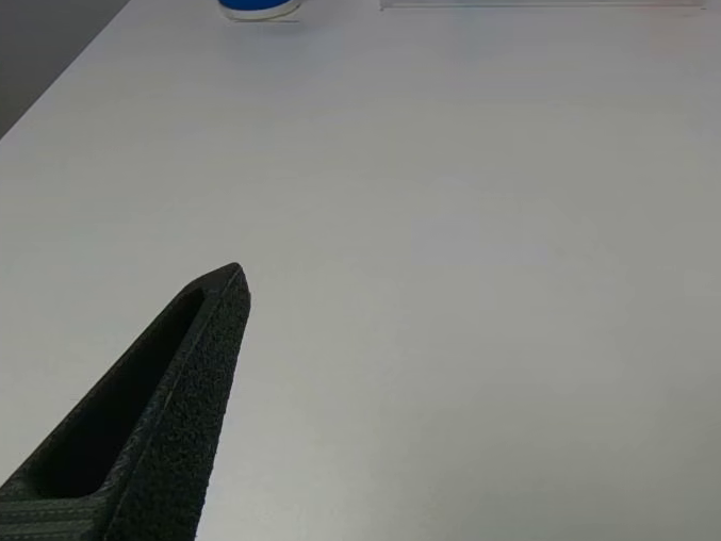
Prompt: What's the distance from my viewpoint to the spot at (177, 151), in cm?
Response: Approximately 41.2 centimetres.

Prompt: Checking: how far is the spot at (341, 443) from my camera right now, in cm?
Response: Approximately 25.0 centimetres.

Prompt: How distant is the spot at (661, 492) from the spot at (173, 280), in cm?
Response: Approximately 22.7 centimetres.

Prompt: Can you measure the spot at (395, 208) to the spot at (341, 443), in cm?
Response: Approximately 13.9 centimetres.

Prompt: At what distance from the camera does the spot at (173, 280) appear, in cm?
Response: Approximately 32.8 centimetres.

